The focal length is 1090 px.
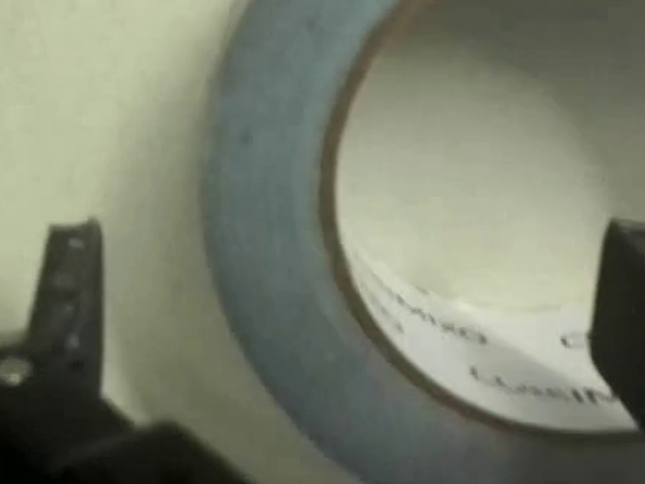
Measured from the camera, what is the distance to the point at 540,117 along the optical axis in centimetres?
21.7

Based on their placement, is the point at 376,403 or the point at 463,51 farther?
the point at 463,51

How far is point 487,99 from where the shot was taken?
8.47 inches

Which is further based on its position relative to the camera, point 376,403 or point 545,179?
point 545,179

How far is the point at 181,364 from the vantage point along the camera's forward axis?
228mm

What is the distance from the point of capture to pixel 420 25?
21.0 centimetres

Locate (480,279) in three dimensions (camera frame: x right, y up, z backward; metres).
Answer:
(0.030, -0.007, -0.226)

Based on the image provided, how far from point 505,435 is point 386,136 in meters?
0.066

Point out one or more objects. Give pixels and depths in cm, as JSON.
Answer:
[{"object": "masking tape", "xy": [268, 169], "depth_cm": 16.3}]

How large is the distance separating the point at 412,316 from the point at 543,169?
39mm

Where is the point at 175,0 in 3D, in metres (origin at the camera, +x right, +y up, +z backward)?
(-0.028, 0.046, -0.205)

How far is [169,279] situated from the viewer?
22.2cm

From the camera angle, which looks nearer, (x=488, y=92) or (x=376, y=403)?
(x=376, y=403)

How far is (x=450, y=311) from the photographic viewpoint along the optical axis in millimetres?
222

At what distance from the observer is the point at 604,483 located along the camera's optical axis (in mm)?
178

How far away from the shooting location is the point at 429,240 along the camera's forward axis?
22.3 centimetres

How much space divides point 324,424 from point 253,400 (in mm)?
58

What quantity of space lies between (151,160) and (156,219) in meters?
0.012
